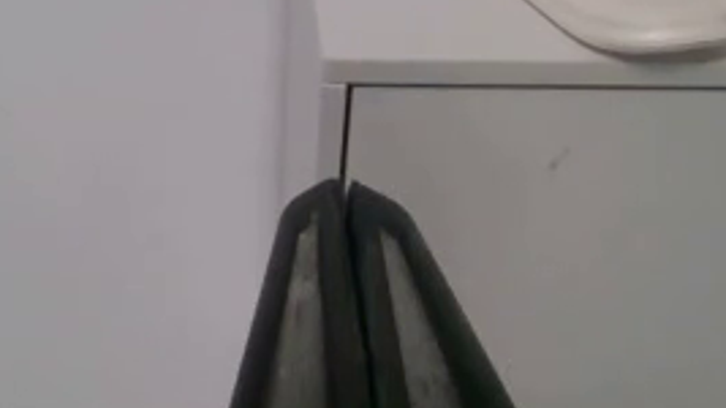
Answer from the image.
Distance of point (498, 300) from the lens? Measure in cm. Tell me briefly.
The estimated depth of point (498, 300) from the camera is 36.3 cm.

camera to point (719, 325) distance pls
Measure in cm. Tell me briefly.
Along the camera's viewing axis, point (719, 325) is 39.2 cm out.

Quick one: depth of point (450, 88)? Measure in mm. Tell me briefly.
Point (450, 88) lies at roughly 302 mm from the camera.

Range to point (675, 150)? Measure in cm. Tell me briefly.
Point (675, 150) has a depth from the camera of 33.3 cm.

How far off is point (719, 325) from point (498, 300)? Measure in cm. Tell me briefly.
The Euclidean distance from point (498, 300) to point (719, 325) measures 10.3 cm.

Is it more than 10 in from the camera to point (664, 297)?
Yes.

